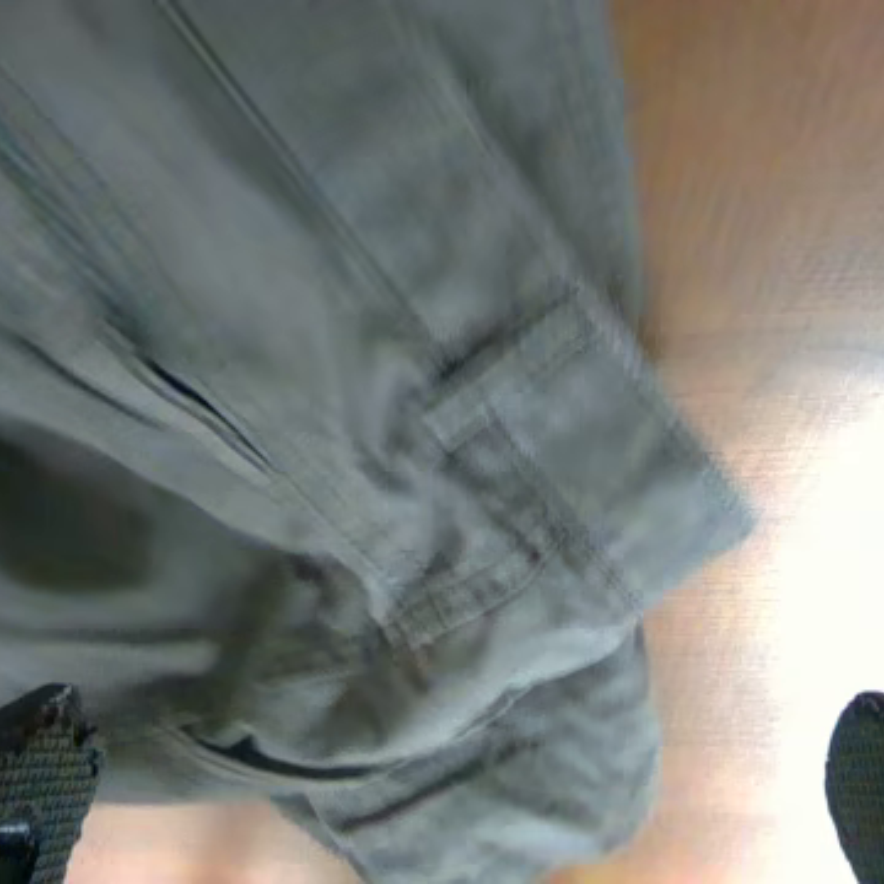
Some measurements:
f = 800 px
left/right distance from the fingertips to the grey-olive shorts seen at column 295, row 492
Use cm. Maybe 5.8 centimetres left.
Teleop check — nudging the hand 10 centimetres forward, would it still be short of the grey-olive shorts? Return a boolean. True
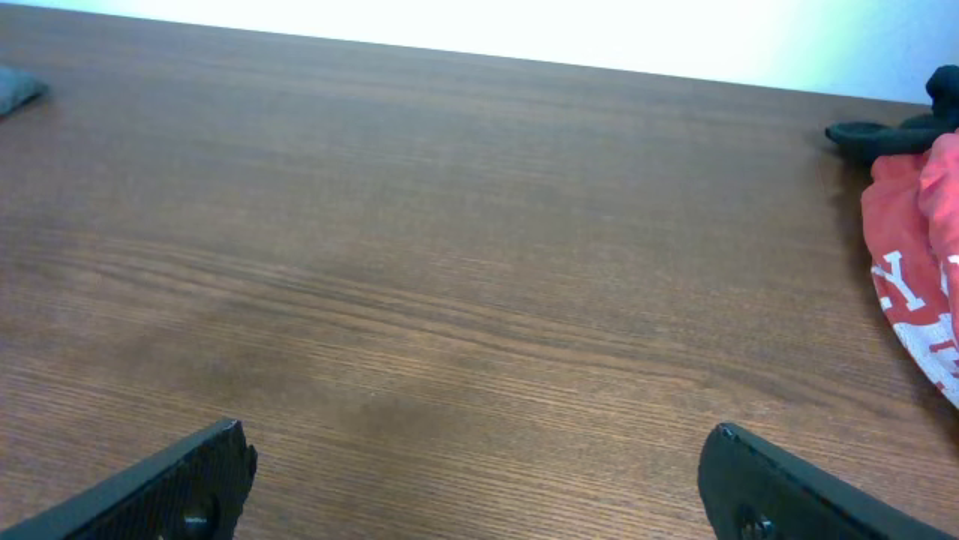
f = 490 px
left/right distance from the fingertips to the red garment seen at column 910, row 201
Use cm. Maybe 29.9 centimetres right.
Teleop check — nudging the hand 50 centimetres forward, would it still be short of the red garment? Return a boolean. False
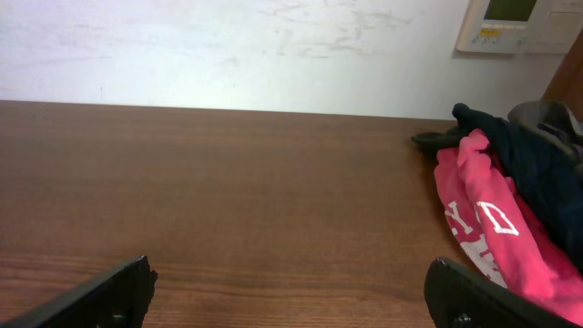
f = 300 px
left/right distance from the fingertips to the red garment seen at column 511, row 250
Use cm. Maybe 20.0 centimetres right.
Teleop check — nudging the hand 6 centimetres forward, would it still be short of the red garment? Return a boolean. True
